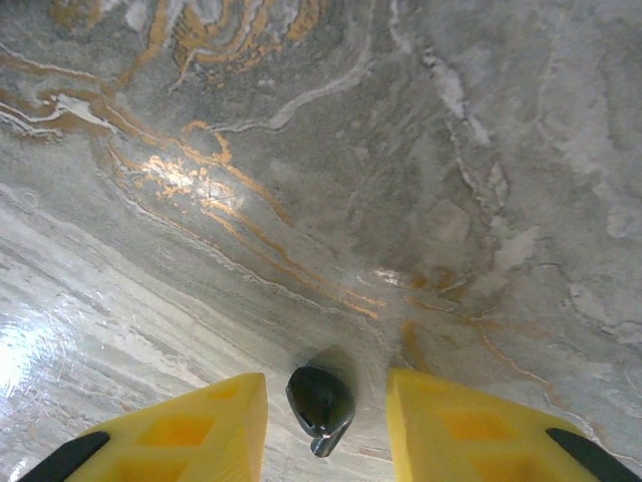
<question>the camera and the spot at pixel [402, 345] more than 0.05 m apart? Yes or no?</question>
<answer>yes</answer>
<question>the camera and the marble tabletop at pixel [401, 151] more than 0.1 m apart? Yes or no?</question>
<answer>no</answer>
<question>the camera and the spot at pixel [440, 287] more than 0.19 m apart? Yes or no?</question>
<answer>no</answer>
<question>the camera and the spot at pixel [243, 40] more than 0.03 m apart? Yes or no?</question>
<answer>yes</answer>
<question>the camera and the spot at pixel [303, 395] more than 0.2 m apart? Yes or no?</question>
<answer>no</answer>
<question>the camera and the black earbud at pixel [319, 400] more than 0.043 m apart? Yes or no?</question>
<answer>yes</answer>
